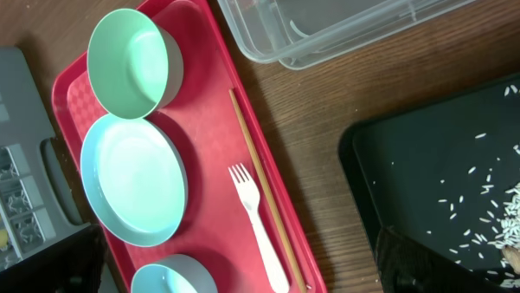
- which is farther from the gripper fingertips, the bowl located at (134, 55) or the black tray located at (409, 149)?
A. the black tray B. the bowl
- B
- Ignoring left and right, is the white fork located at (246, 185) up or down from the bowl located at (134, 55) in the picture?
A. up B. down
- B
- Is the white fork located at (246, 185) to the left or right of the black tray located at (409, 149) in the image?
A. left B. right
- A
